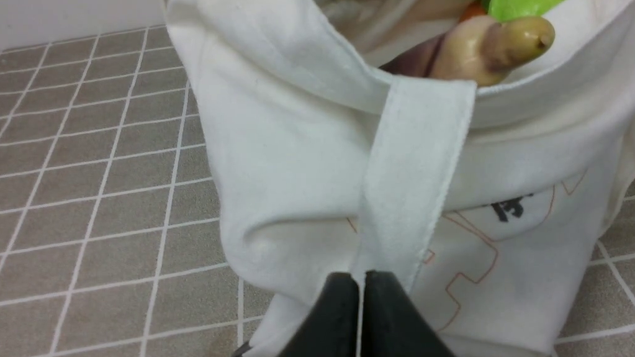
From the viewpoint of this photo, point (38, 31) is 562 millimetres away.
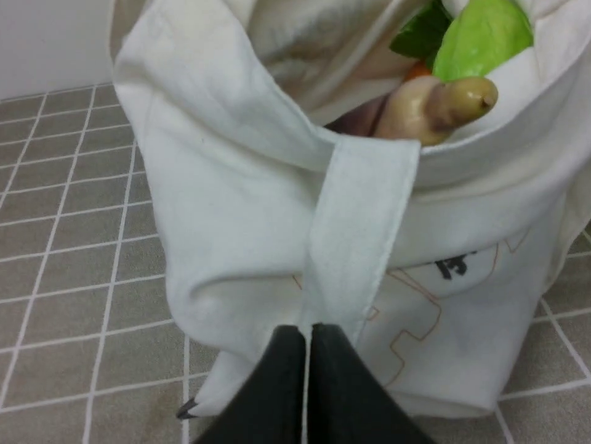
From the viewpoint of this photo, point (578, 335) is 293 millimetres away.
